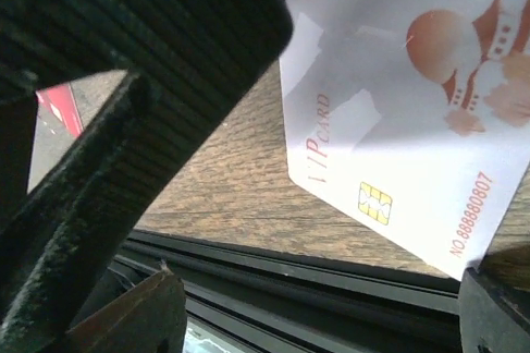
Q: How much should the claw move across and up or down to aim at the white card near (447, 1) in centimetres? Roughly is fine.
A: 2 right and 6 up
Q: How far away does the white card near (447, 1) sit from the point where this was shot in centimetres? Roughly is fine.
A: 6
